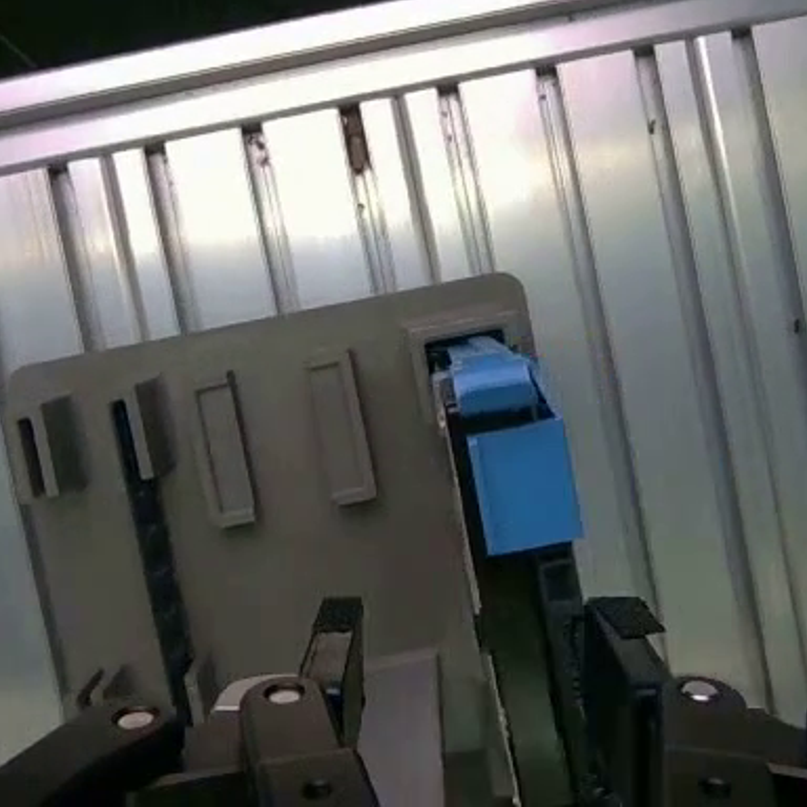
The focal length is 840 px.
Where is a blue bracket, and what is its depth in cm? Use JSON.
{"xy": [509, 419], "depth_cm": 17.6}
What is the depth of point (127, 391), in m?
0.305
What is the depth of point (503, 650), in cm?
18.1
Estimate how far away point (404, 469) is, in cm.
32.6
